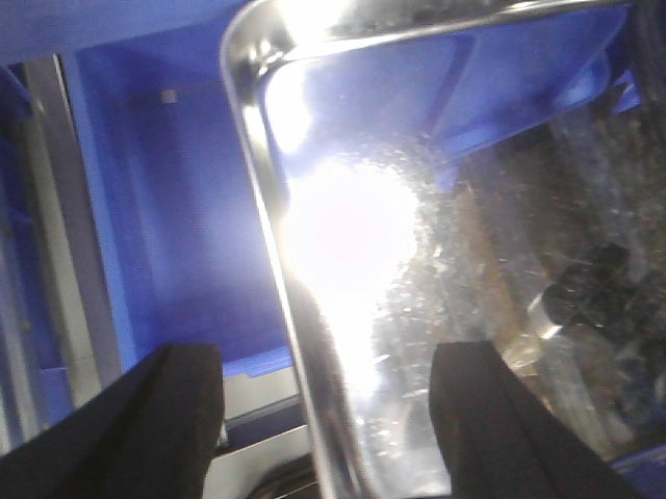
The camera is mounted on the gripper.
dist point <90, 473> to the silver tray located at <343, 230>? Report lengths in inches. About 6.1 in apart.
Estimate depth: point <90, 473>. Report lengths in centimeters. Its depth is about 7.2 cm.
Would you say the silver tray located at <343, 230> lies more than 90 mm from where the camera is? yes
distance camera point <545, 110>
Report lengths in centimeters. 24.9 cm from the camera.
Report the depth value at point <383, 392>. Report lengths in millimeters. The depth is 196 mm.
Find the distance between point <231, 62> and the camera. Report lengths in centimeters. About 19.8 cm from the camera.
